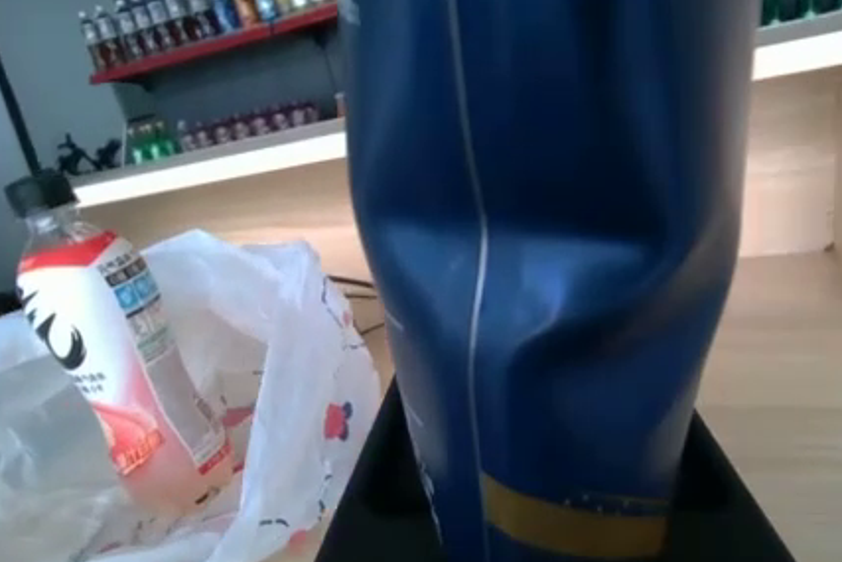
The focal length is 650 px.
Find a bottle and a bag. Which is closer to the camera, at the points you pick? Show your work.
Bottle: at (87, 284), depth ≈ 33.4 cm
Bag: at (20, 561), depth ≈ 37.4 cm
Depths: 33.4 < 37.4
Answer: bottle
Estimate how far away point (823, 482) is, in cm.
31.1
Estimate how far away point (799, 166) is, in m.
0.491
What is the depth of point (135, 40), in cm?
183.4
